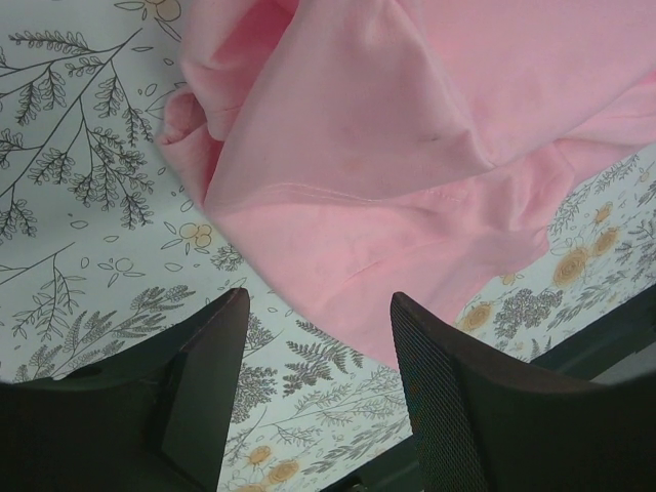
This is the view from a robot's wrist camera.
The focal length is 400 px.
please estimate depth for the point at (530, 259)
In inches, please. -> It's about 11.7 in away.
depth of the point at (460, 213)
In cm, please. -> I'd estimate 24.9 cm.
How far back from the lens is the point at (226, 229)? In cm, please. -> The point at (226, 229) sits about 21.5 cm away.
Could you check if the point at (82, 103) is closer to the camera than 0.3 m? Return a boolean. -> True
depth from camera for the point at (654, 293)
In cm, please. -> Close to 46.5 cm.
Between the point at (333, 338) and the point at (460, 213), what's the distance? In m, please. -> It's about 0.123 m.
